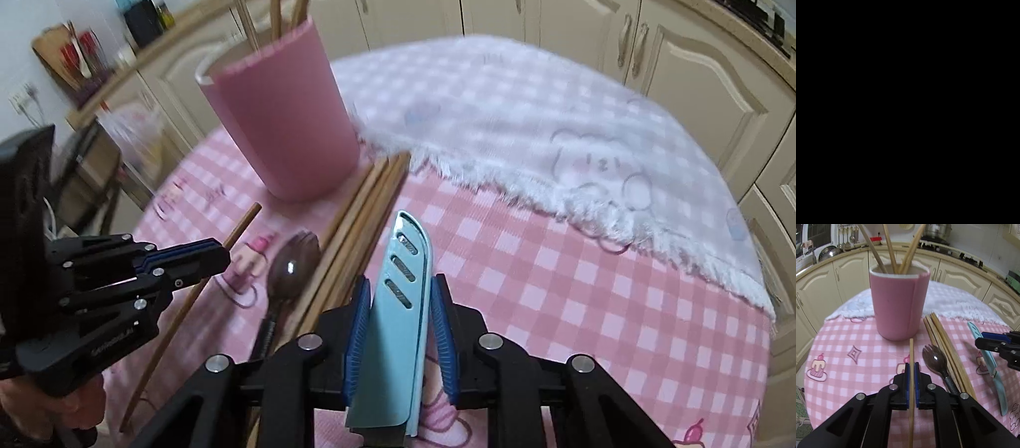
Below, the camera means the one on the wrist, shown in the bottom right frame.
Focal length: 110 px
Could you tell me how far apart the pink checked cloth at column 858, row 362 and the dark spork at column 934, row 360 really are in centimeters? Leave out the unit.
11.6
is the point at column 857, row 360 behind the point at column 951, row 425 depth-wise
Yes
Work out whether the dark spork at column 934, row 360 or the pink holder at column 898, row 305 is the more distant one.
dark spork
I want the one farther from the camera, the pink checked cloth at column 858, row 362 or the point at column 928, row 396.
pink checked cloth at column 858, row 362
